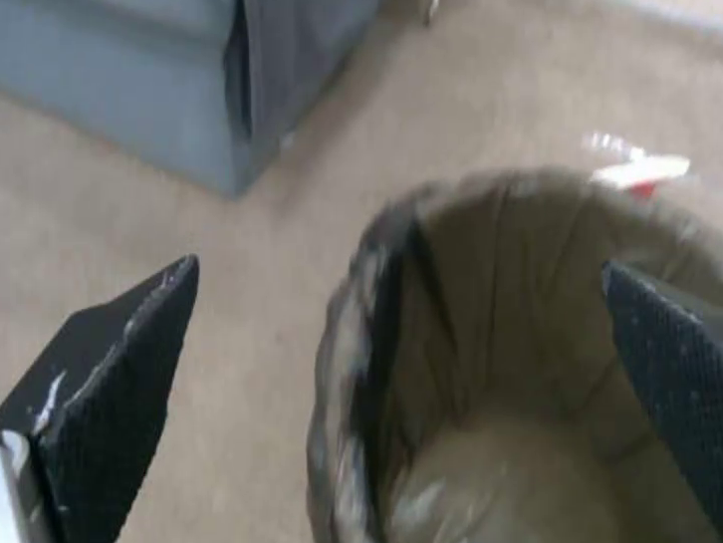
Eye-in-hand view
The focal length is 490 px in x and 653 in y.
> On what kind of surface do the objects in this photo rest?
A beige, carpet-like floor
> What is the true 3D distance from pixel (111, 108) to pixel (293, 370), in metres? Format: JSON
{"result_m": 0.345}
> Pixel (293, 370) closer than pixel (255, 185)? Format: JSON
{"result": true}
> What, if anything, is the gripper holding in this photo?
The gripper does not appear to be holding anything.
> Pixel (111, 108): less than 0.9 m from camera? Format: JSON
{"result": true}
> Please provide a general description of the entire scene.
The slightly blurry photo looks down at a round bin fitted with a translucent liner, with two dark gripper fingers visible at the left and right edges. A grey, box-shaped object stands at the upper left, and a small red and white item with clear, shiny material lies beyond the rim of the bin.
